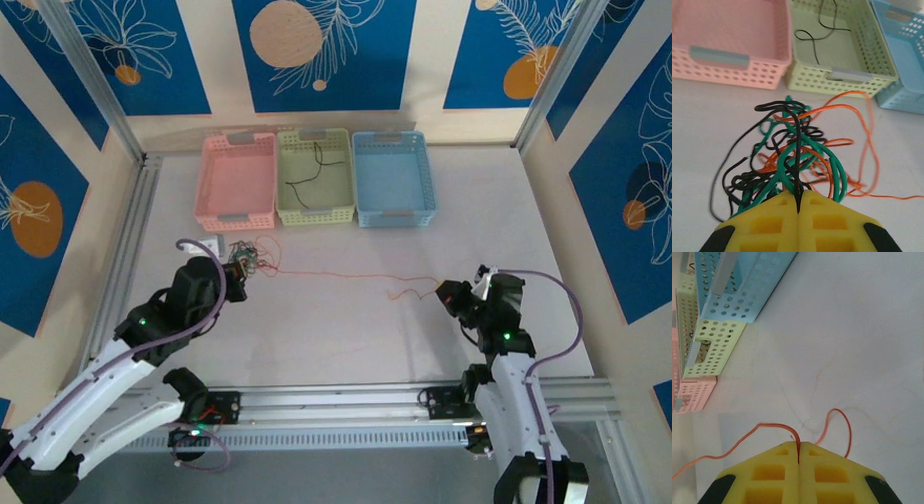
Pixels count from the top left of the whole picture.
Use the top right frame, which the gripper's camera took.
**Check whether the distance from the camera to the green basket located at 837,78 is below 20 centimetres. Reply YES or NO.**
NO

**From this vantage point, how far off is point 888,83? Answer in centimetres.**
Looks like 40.5 centimetres.

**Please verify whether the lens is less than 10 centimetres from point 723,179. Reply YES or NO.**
NO

